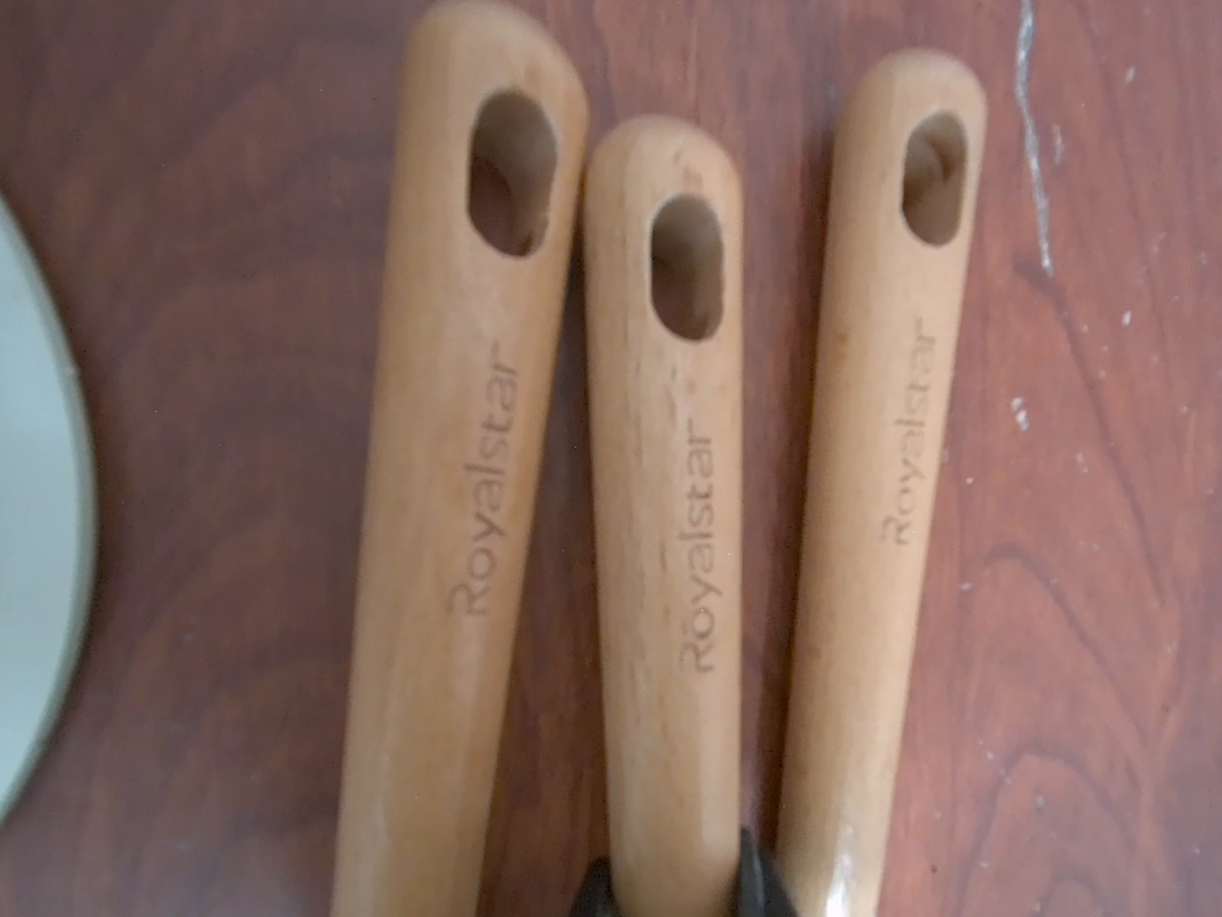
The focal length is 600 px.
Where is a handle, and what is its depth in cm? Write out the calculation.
Position in the image: (495, 103)
Endpoints: (363, 520), (527, 537)
Span in pixels = √((527 − 363)² + (537 − 520)²) = 165 px
True span ≈ 1.8 cm
Distance from the camera = focal length × true span / span in pixels = 600 × 1.8 / 165 = 6.5 cm
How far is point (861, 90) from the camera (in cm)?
8.4
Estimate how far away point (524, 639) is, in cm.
9.2
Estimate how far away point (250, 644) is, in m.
0.08
